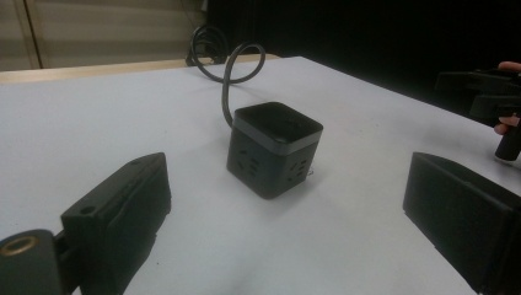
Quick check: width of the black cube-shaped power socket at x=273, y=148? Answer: 7.5 centimeters
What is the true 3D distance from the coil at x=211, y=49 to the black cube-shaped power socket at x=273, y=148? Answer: About 41.5 centimeters.
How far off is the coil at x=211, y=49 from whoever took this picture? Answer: 54.3 centimeters from the camera.
